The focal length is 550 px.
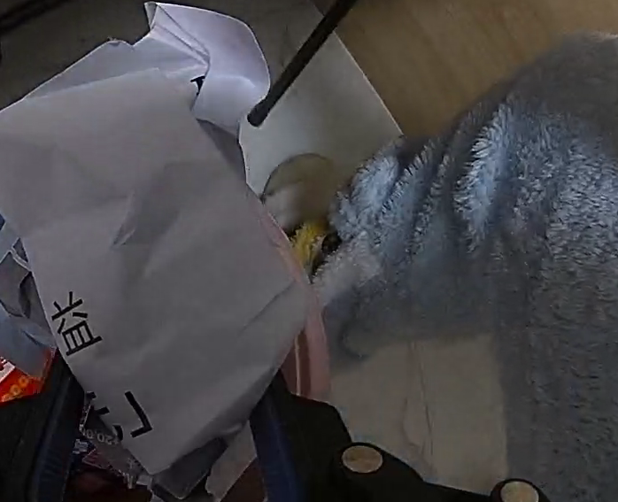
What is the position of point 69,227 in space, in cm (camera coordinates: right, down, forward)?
(-4.3, -0.4, 9.2)

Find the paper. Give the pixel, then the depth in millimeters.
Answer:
(139,247), 94 millimeters

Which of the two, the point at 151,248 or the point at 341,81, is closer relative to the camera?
the point at 151,248

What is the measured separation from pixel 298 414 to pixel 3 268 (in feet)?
0.231

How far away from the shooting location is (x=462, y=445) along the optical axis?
2.485 ft

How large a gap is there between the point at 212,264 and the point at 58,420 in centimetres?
3.9

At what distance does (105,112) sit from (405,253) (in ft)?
1.061

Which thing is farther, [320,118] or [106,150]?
[320,118]

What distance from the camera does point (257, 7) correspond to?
2.734 feet

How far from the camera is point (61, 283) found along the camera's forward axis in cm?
9.3

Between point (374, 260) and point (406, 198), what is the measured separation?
59mm

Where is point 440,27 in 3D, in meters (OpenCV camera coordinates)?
(0.213, -0.324, 0.761)

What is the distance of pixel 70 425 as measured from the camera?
88 millimetres

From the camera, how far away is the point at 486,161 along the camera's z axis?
0.323 meters

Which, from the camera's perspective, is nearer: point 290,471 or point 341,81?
point 290,471

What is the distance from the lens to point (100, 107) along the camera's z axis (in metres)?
0.094

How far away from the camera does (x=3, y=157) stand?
9.0 cm

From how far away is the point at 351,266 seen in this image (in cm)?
44.9
